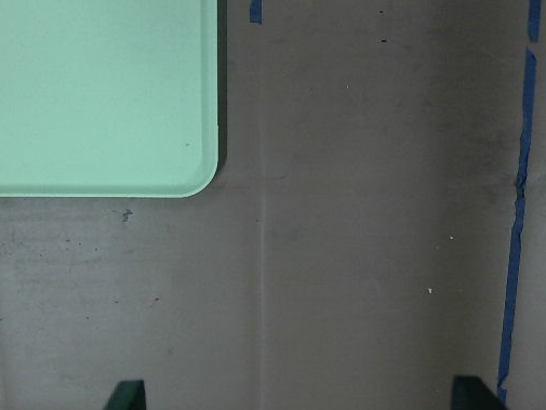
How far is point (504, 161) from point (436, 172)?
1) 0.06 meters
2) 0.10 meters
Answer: 1
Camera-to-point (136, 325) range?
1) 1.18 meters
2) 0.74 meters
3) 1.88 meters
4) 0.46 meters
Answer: 4
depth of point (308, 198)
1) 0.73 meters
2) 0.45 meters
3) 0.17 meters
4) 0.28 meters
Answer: 2
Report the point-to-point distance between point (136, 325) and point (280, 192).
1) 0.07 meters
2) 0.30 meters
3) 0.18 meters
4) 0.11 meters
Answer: 3
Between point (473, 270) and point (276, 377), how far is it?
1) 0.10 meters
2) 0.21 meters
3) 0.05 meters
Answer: 2
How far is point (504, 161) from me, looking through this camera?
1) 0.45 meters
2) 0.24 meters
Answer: 1
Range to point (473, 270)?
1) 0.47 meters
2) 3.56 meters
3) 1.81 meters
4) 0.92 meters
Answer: 1
